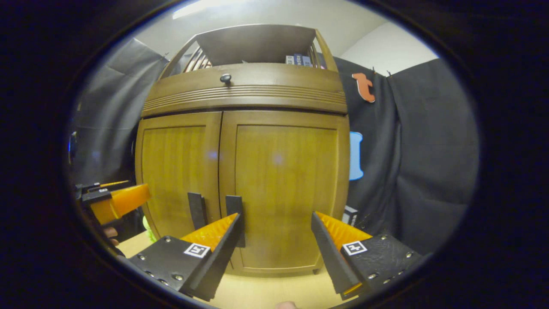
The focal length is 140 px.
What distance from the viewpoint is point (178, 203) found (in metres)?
0.26

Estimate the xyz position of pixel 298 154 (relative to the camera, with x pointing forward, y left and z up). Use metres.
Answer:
(0.264, -0.045, 0.007)

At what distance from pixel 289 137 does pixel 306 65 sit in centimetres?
43.5

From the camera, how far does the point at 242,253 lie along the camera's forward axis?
0.27m

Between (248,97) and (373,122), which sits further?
(373,122)

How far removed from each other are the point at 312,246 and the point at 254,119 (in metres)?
0.37

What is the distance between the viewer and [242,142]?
0.26 meters

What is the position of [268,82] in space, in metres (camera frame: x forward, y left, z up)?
(0.256, 0.015, 0.185)

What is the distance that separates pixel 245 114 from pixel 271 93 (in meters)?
0.07

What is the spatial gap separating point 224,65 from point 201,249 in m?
0.39

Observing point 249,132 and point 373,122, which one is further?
point 373,122

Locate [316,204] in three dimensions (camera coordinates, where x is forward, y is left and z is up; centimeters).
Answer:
(27.0, -8.9, -11.2)

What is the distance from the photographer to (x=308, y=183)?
267 mm

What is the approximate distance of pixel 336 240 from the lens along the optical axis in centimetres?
8.5

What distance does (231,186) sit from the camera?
259 mm

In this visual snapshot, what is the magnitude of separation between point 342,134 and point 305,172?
121mm

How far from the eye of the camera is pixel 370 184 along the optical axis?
2.361 feet

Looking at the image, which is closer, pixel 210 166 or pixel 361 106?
pixel 210 166

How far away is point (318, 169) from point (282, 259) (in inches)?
11.95

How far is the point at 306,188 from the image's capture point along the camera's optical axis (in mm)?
268

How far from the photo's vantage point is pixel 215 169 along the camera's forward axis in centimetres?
25.7
